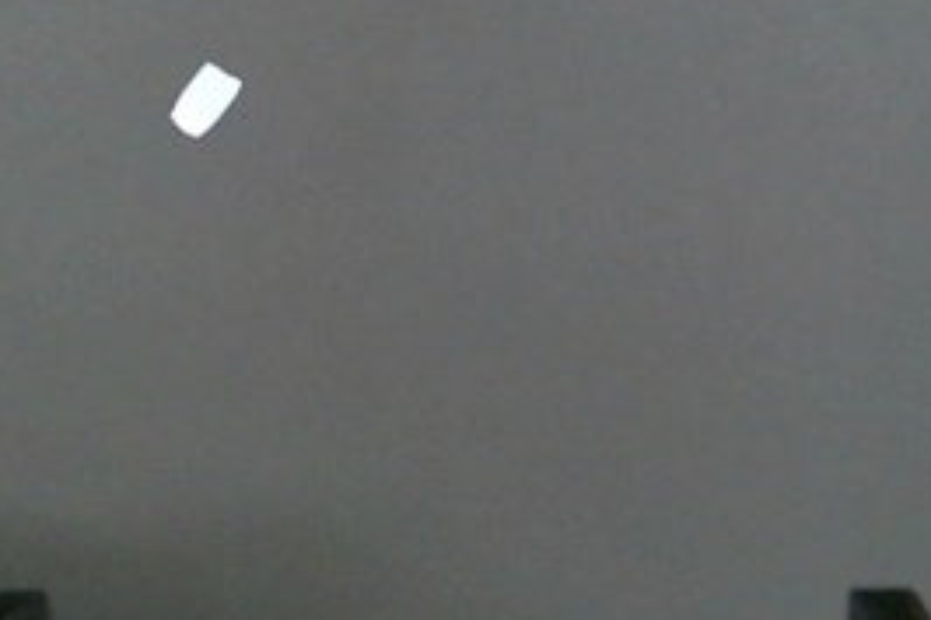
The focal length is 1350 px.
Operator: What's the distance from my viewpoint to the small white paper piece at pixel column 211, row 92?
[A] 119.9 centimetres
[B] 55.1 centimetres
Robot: B
